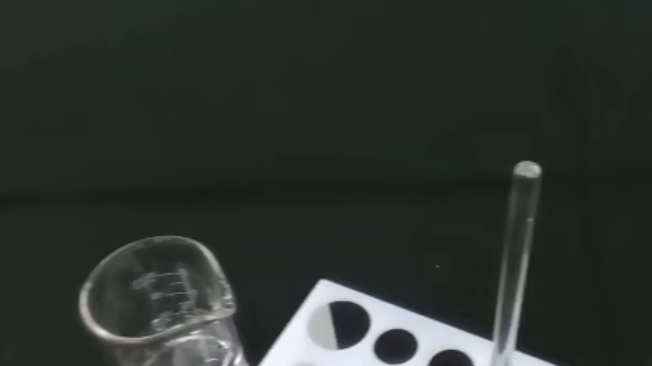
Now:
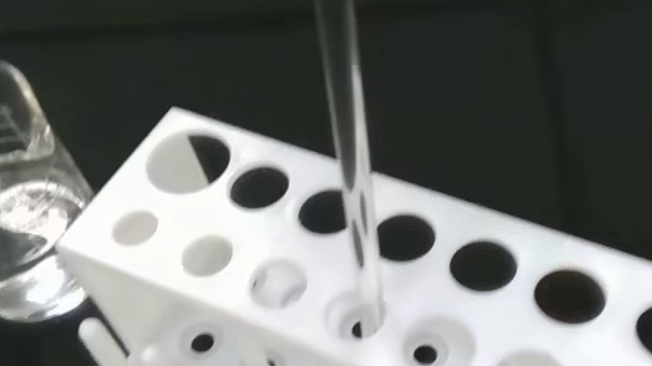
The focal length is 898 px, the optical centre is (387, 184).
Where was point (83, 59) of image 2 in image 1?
[207, 217]
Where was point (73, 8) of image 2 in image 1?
[194, 172]
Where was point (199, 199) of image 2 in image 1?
[350, 355]
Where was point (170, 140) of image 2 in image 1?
[322, 306]
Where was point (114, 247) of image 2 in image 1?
out of view
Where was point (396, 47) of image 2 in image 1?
[464, 217]
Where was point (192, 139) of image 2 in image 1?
[333, 303]
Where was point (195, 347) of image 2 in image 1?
out of view
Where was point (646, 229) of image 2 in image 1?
out of view
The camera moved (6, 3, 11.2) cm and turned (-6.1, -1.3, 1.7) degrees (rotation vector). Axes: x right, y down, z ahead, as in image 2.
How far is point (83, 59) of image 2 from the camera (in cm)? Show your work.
In image 1: (207, 217)
Lens distortion: small
Corrected for the turn = (207, 217) rotated by (6.1, 1.3, -1.7) degrees = (228, 126)
Disparity in x = 228 − 83 = 145 px
Pixels from centre = 228 − 387 = -159 px
Depth = (focal length × move right − pixels from centre × move ahead) / disparity = (898 × 6 − (-159) × 11.2) / 145 = (5388 − (-1780.8)) / 145 = 7168.8 / 145 = 49.4 cm
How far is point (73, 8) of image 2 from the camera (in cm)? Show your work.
In image 1: (194, 172)
Lens distortion: small
Corrected for the turn = (194, 172) rotated by (6.1, 1.3, -1.7) degrees = (212, 82)
Disparity in x = 212 − 73 = 139 px
Pixels from centre = 212 − 387 = -175 px
Depth = (focal length × move right − pixels from centre × move ahead) / disparity = (898 × 6 − (-175) × 11.2) / 139 = (5388 − (-1960)) / 139 = 7348 / 139 = 52.9 cm
